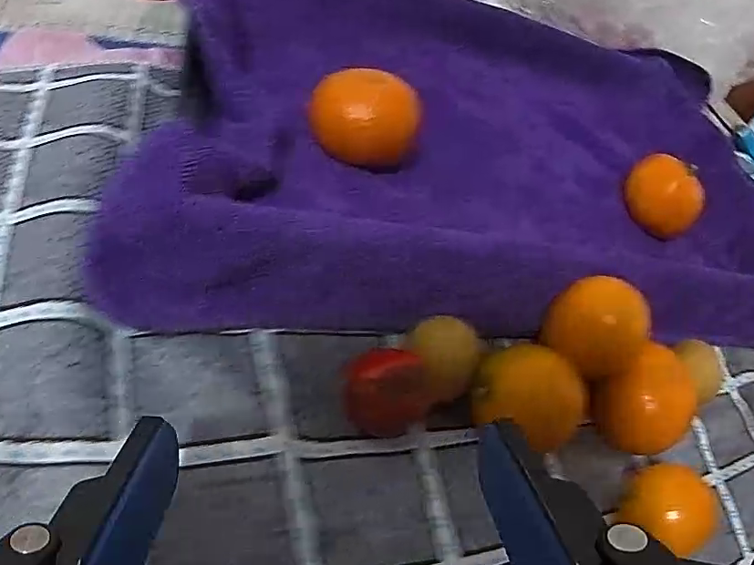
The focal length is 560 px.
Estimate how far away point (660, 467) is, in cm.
14.5
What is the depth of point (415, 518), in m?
0.137
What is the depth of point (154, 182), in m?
0.135
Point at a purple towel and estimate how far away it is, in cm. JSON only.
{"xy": [230, 223], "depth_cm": 13.7}
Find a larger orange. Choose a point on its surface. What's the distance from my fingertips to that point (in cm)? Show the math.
Where the fingertips would meet: pixel (327, 428), depth ≈ 13.1 cm
Larger orange: pixel (362, 112), depth ≈ 19.5 cm
Forward = object depth - fingertip depth = 19.5 - 13.1 = 6.4 cm
Right of the fingertips ≈ 1.2 cm
Down from the fingertips ≈ -9.6 cm
Distance = sqrt(forward^2 + right^2 + down^2) = sqrt(6.4^2 + 1.2^2 + (-9.6)^2) = 11.6 cm
